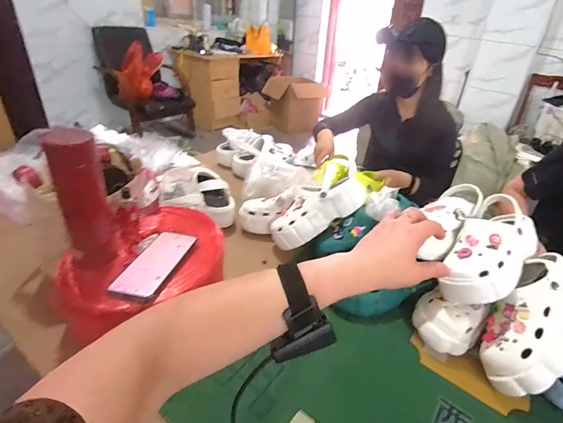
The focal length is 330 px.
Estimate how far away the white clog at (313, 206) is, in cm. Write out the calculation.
Edges: (271, 238), (359, 181)
Actual span parallel to the image plane ~ 25.7 cm
Span in the image = sqrt((359 - 271)**2 + (238 - 181)**2) = 105 px
Depth = focal length * actual span / span in the image = 330 * 25.7 / 105 = 80.8 cm
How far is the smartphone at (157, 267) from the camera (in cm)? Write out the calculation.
Edges: (180, 233), (126, 299)
Actual span parallel to the image plane ~ 14.6 cm
Span in the image = sqrt((180 - 126)**2 + (299 - 233)**2) = 85 px
Depth = focal length * actual span / span in the image = 330 * 14.6 / 85 = 56.7 cm
